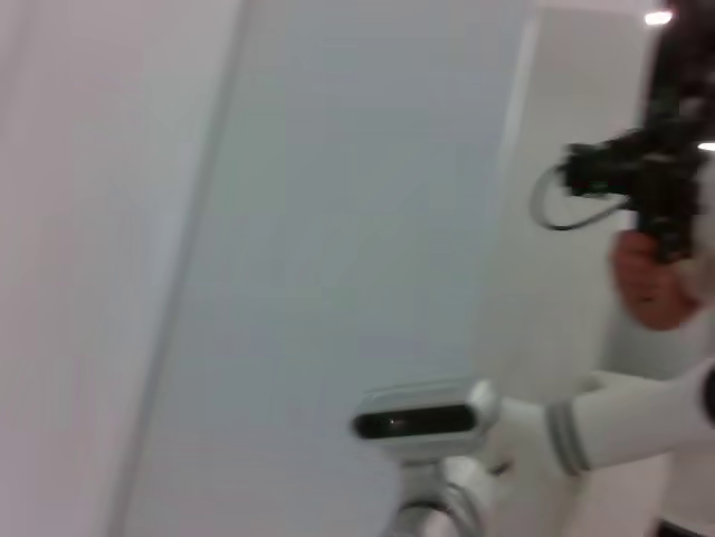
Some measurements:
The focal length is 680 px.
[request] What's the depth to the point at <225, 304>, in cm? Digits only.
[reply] 90.5
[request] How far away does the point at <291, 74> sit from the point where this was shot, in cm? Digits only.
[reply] 94.4
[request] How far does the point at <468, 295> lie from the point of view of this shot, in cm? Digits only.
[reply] 85.4
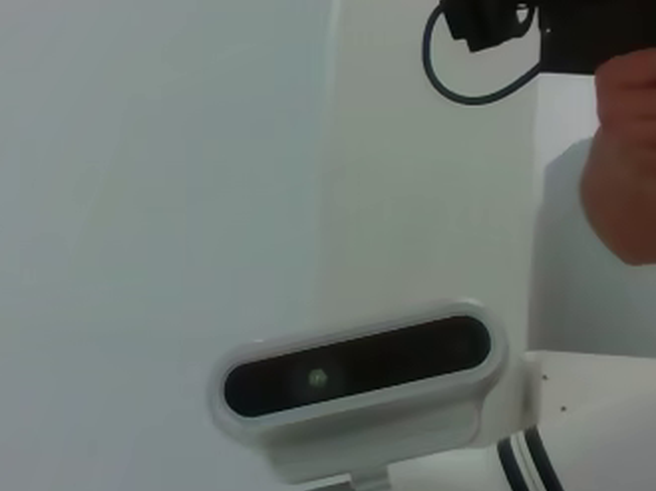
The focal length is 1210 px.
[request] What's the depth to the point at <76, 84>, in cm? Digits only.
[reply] 78.7
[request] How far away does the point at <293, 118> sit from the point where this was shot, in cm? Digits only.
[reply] 79.1
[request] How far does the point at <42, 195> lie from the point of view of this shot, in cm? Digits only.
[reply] 77.7
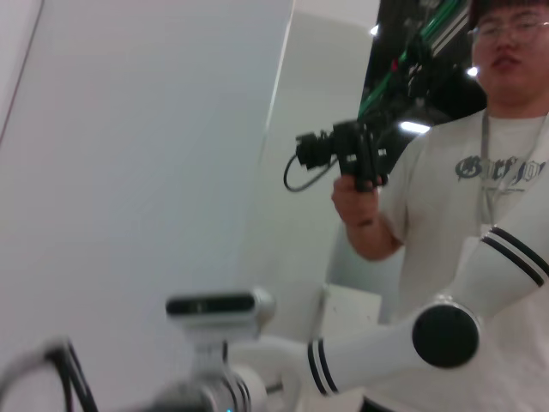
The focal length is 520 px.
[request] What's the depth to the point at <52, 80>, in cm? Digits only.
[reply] 83.0
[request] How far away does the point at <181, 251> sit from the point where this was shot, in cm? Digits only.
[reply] 81.2
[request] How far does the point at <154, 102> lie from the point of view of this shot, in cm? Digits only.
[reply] 84.1
